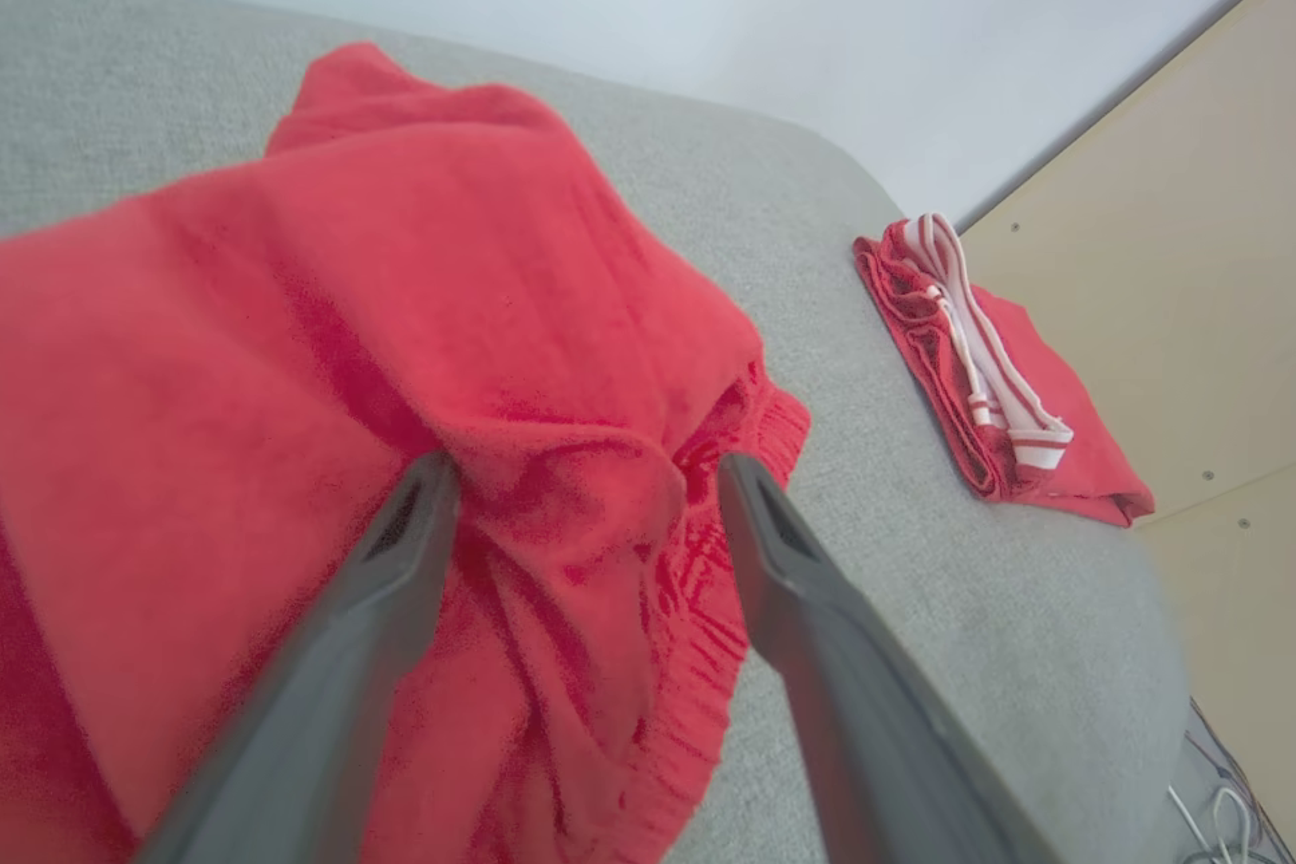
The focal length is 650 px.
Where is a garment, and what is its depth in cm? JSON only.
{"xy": [1035, 448], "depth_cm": 29.2}
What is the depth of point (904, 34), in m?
0.68
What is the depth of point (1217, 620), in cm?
94.9
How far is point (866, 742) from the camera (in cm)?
6.3
